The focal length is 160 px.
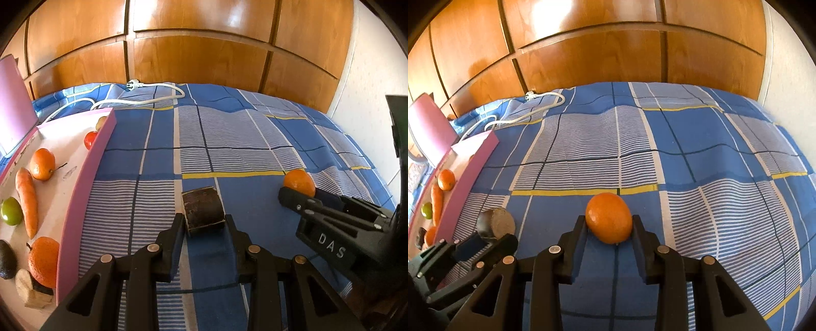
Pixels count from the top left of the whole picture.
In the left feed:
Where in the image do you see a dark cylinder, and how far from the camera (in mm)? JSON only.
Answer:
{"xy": [202, 208], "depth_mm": 104}

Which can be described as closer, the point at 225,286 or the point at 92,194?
the point at 225,286

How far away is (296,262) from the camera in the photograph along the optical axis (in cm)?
6.1

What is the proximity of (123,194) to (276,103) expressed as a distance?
41.1 cm

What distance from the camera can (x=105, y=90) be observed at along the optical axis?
0.956 feet

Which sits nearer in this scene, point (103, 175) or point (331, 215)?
point (331, 215)

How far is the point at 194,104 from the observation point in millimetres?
260

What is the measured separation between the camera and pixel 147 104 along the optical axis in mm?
252

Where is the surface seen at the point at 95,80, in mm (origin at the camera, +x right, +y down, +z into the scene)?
(-294, -269, 294)

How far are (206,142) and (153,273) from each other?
0.17m

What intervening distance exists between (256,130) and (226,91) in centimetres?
16.6

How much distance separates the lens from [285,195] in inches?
5.41

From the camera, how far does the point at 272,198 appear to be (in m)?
0.15

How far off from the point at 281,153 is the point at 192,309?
0.21 metres

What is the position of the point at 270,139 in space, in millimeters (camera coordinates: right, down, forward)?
(106, -59, 222)

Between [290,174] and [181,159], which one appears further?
[181,159]

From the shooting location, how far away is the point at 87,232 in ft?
0.33

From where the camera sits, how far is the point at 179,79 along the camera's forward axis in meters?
0.36
